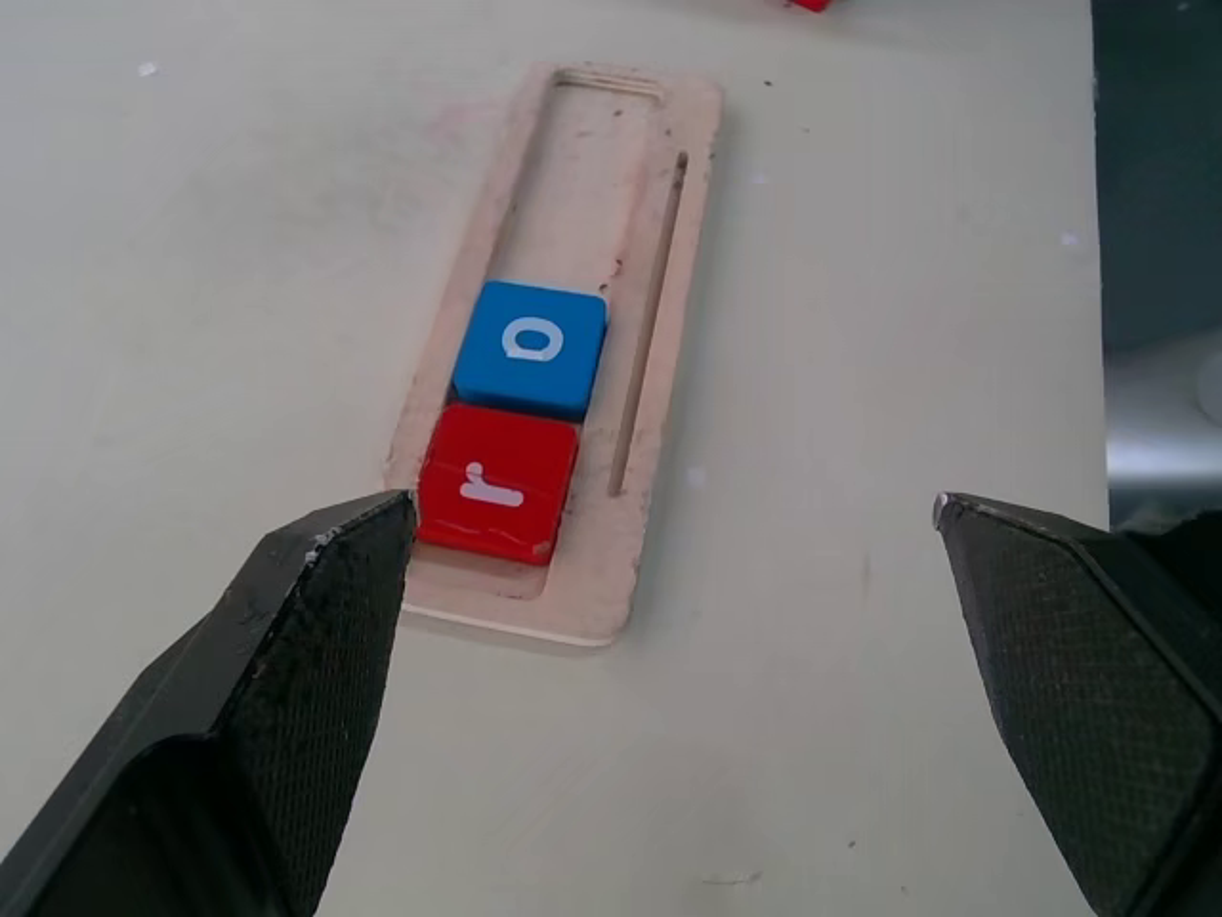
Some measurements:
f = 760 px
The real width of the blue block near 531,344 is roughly 32mm.
